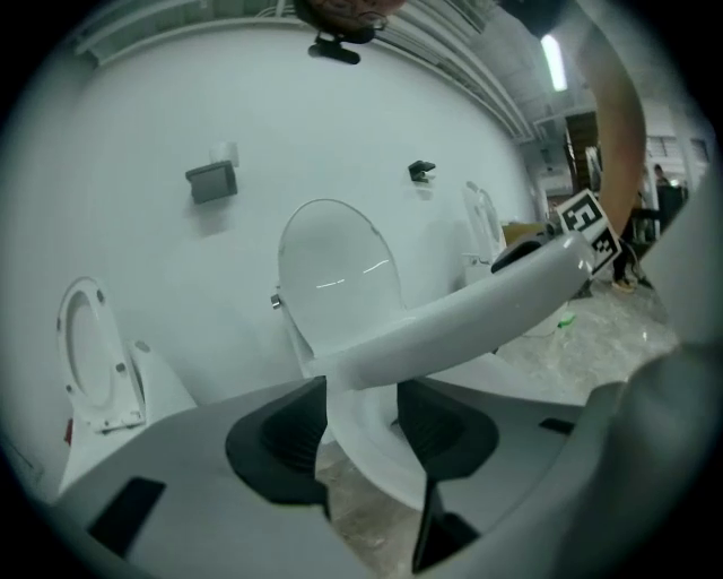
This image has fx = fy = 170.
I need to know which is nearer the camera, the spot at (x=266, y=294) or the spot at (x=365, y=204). The spot at (x=266, y=294)
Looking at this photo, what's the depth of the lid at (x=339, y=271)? 48.4 cm
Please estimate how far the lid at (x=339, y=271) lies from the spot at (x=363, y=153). 77.9 cm
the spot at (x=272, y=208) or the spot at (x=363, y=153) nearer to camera The spot at (x=272, y=208)
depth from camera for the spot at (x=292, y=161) 63.8 cm
